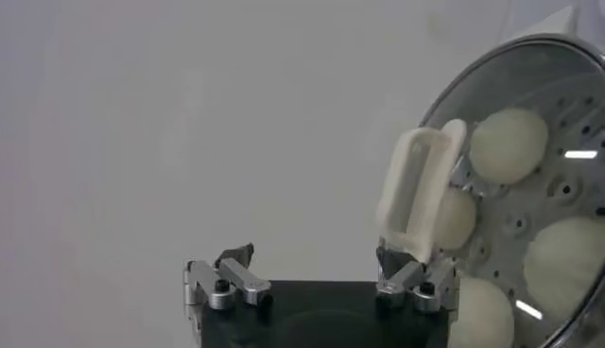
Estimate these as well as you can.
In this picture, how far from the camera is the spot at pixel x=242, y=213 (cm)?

~62.9 centimeters

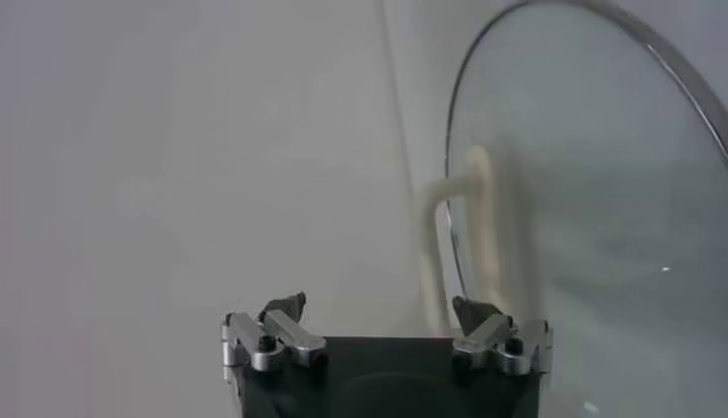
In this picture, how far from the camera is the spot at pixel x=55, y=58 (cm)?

~51.9 centimeters

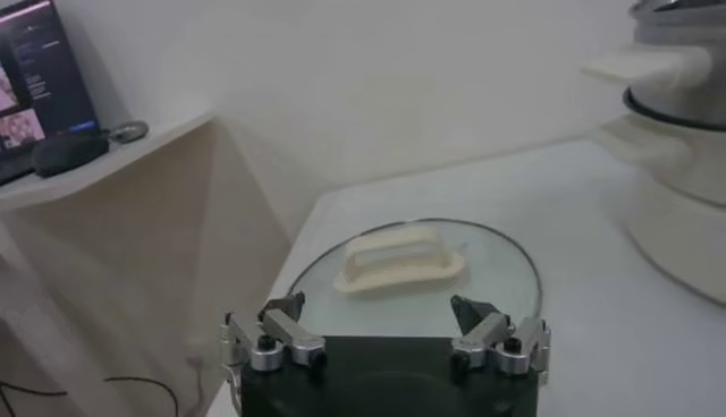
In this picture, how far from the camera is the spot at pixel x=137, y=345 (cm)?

~106.6 centimeters

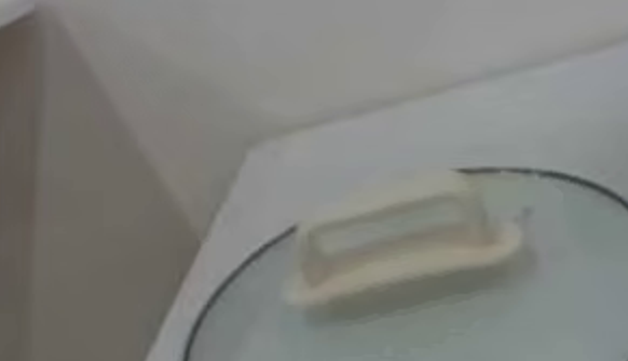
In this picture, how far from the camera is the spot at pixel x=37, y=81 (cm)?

~77.6 centimeters

